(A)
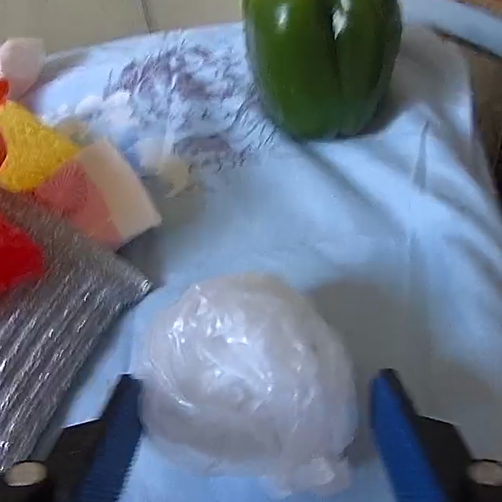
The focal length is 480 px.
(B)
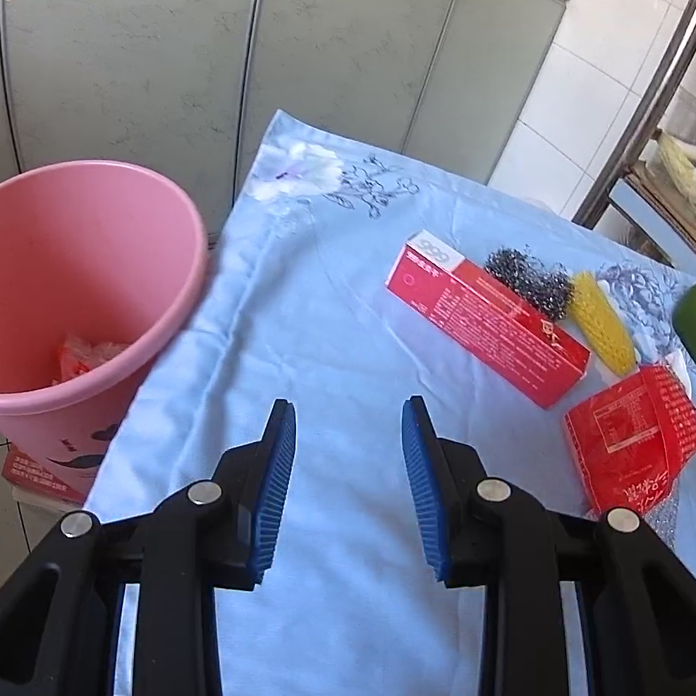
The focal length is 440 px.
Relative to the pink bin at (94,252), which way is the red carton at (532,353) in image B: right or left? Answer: right
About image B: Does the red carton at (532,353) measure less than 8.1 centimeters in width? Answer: yes
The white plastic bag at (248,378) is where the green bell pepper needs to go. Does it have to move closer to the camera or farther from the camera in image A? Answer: closer
